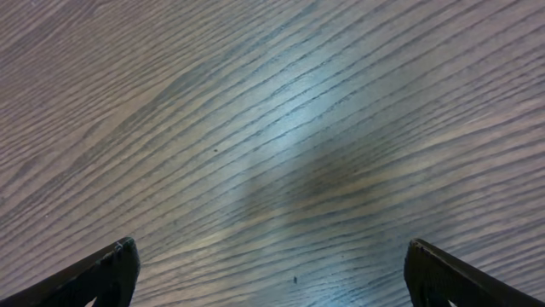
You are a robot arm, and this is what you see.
The scene depth at the spot at (232, 216) is 0.206m.
The spot at (343, 92) is at a depth of 0.188m.
The 3D distance between the spot at (409, 121) and the spot at (459, 55) comes to 0.051m.
